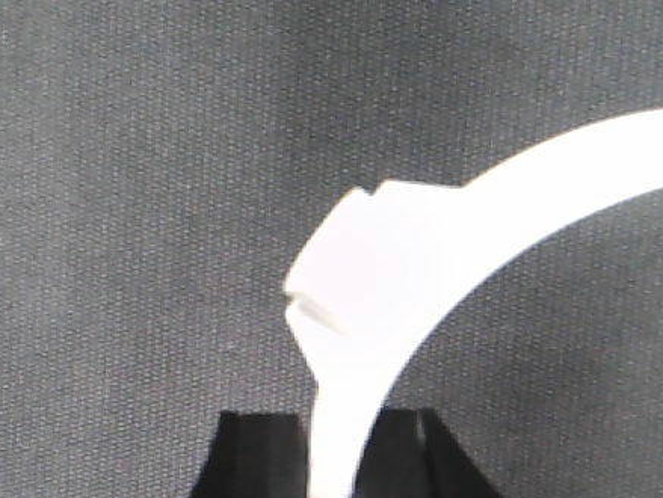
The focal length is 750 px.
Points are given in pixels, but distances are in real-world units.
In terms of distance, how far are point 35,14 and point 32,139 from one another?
0.118 feet

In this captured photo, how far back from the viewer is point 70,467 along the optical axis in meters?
0.230

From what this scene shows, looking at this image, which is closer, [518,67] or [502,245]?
[502,245]

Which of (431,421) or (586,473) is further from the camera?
(586,473)

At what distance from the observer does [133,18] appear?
0.715ft

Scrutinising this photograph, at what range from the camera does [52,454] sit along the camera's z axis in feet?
0.755

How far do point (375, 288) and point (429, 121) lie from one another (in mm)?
123

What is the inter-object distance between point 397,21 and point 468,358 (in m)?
0.099

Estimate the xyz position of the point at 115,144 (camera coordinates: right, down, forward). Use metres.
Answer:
(-0.064, -0.031, 0.221)

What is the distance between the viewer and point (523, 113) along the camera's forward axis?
0.698 ft

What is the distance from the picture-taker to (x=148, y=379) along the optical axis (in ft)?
0.743

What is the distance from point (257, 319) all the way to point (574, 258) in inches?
3.68

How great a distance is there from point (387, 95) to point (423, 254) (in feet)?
0.400

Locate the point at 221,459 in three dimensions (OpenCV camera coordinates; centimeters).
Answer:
(-1.5, 2.9, 10.2)

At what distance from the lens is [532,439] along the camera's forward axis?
0.717 feet

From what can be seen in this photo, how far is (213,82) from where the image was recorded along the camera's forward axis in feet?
0.715

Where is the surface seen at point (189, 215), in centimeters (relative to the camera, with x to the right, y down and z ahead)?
(-4.2, -1.0, 22.2)

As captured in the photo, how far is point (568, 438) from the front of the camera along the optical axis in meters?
0.218

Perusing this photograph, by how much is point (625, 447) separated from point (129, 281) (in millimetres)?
153

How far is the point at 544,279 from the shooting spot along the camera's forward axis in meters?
0.215

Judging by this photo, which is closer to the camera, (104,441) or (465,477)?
(465,477)
